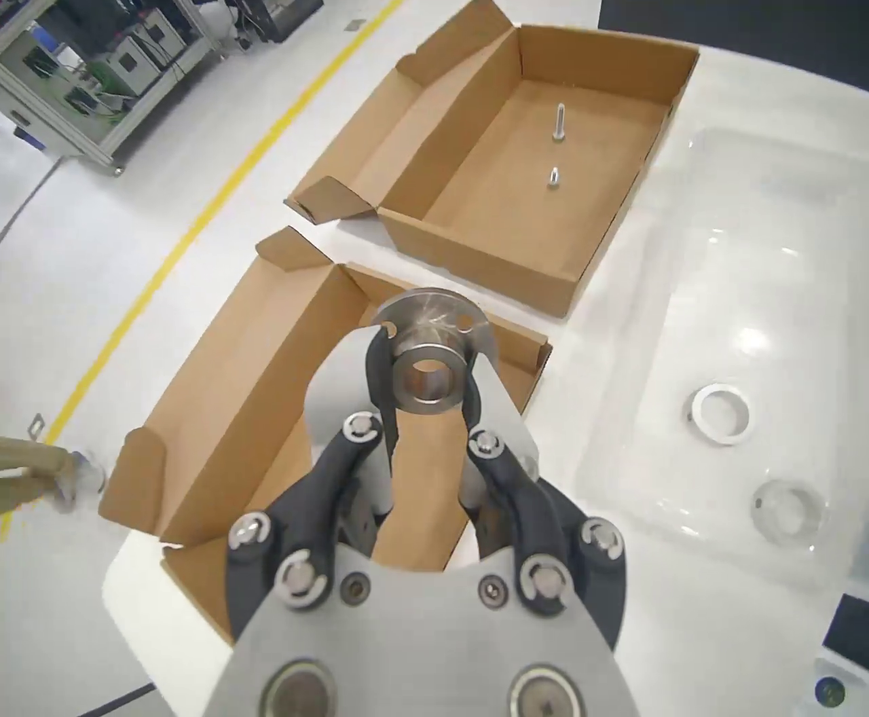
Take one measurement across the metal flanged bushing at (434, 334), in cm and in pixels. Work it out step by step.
Physical size: about 4.8 cm
Edge pixels: (420, 288), (456, 404)
Size in the image = sqrt((456 - 420)^2 + (404 - 288)^2) = 121 px
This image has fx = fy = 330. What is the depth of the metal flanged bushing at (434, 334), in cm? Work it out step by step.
Distance = focal length * physical size / size in the image = 330 * 4.8 / 121 = 13.1 cm
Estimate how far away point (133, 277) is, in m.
1.683
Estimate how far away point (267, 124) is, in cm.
182.8
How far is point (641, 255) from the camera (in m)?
0.316
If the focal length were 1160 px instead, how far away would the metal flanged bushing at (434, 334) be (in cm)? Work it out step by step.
Distance = focal length * physical size / size in the image = 1160 * 4.8 / 121 = 46.0 cm
